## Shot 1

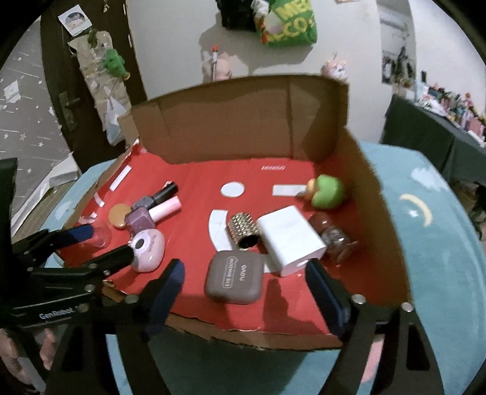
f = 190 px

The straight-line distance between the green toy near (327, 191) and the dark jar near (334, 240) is 6.1 cm.
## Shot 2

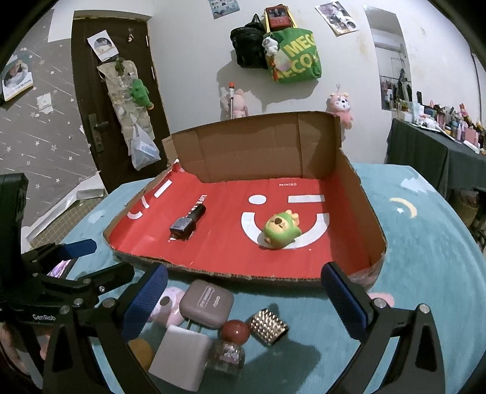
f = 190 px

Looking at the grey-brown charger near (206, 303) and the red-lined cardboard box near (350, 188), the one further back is the red-lined cardboard box.
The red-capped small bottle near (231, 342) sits 12.8 cm from the camera.
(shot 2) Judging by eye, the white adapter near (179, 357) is 11.6 cm from the camera.
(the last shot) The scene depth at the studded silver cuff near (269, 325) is 13.5 cm.
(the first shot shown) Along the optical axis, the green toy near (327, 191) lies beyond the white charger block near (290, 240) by 3.3 cm.
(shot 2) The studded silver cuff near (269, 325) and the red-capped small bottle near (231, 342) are 3.6 cm apart.
